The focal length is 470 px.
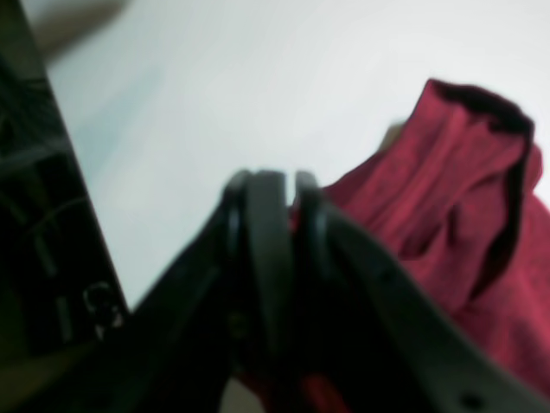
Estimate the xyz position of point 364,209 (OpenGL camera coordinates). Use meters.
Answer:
(0.041, -0.002, -0.218)

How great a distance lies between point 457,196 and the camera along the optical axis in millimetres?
219

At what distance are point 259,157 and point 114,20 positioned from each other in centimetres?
11.0

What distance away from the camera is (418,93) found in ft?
0.826

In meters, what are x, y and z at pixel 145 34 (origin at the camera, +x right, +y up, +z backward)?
(-0.068, 0.089, -0.257)

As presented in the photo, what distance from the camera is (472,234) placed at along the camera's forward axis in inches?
8.50

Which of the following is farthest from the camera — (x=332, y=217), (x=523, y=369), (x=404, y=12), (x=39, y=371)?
(x=39, y=371)

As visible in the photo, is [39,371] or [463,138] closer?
[463,138]

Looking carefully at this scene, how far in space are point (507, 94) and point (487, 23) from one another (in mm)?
47

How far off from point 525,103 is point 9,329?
3.616ft

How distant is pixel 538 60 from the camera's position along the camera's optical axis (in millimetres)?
263

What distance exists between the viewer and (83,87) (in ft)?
0.801

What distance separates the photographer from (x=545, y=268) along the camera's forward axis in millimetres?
215

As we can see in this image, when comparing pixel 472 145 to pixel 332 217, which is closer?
pixel 332 217

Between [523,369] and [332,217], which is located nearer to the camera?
[332,217]

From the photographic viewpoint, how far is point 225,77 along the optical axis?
250 mm

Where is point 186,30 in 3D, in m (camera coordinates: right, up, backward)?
(-0.047, 0.092, -0.259)

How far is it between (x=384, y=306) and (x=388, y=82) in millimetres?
201

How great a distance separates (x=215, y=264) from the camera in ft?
0.293

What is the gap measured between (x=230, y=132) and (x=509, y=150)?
136 millimetres

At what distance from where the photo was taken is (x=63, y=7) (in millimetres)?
261

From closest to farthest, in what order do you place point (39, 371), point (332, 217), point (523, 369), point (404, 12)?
1. point (332, 217)
2. point (523, 369)
3. point (404, 12)
4. point (39, 371)

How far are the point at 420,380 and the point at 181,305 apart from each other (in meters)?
0.039
